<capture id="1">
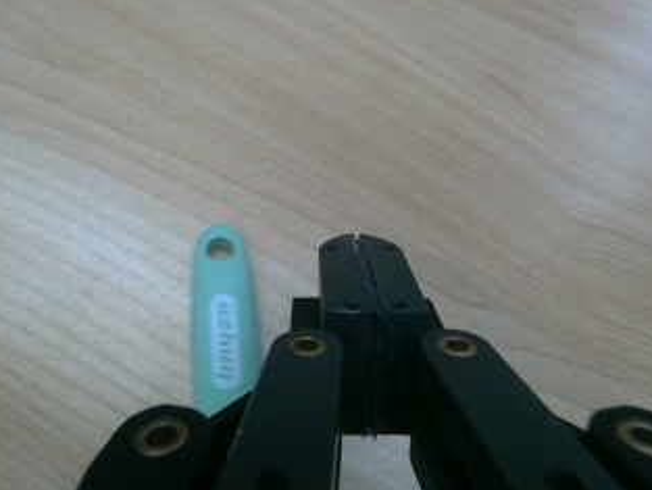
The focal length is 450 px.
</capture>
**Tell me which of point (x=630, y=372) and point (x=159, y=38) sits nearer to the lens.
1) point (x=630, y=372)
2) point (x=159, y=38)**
1

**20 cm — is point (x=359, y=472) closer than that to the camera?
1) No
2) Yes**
2

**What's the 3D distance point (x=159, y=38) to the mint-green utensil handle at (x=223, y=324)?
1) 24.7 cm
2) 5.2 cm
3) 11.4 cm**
3

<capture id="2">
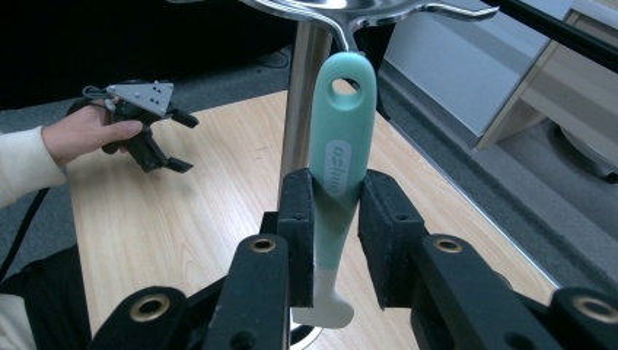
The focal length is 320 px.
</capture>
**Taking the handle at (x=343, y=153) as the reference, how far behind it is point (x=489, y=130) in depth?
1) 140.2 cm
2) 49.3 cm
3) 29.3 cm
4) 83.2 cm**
1

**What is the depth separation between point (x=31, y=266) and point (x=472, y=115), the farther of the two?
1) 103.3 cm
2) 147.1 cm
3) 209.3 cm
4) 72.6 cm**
1

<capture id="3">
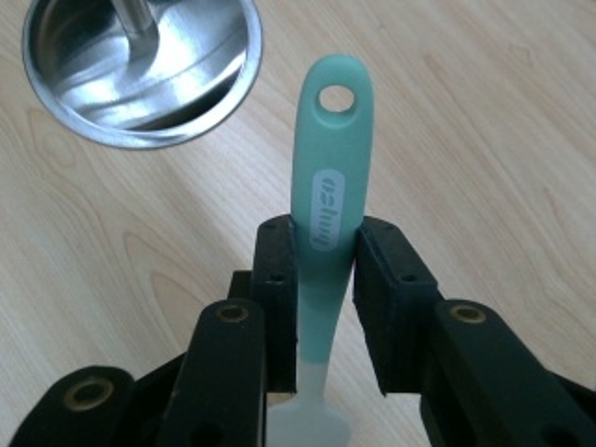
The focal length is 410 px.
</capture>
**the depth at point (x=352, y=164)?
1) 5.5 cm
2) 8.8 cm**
2

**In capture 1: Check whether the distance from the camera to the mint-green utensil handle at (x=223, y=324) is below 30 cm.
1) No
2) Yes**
2

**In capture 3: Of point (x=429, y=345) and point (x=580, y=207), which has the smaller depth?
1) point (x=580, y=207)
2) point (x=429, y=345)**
2

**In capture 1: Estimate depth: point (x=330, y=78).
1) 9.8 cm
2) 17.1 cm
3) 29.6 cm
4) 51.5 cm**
2

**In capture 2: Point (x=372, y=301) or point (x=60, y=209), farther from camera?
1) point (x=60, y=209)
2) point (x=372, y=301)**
1

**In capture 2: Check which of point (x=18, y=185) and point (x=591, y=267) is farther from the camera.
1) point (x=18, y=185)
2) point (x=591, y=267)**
2

